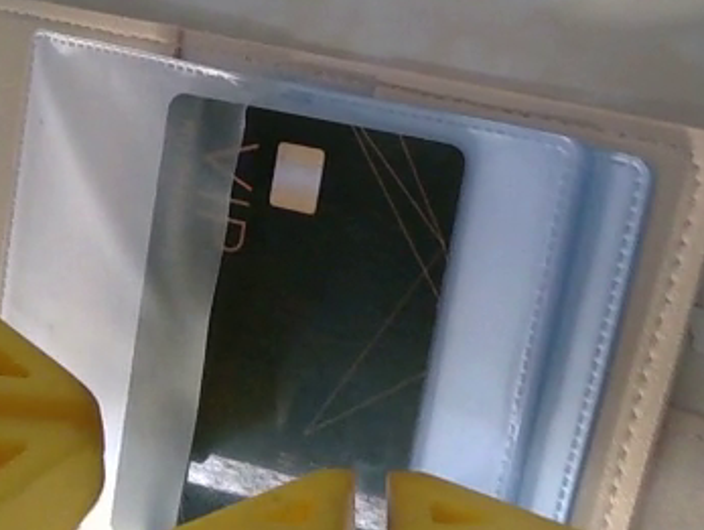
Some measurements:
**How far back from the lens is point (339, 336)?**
~13.5 cm.

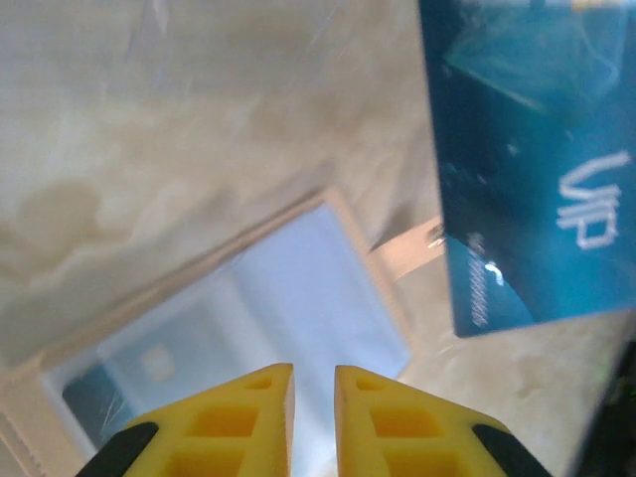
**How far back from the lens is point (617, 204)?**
~7.9 cm.

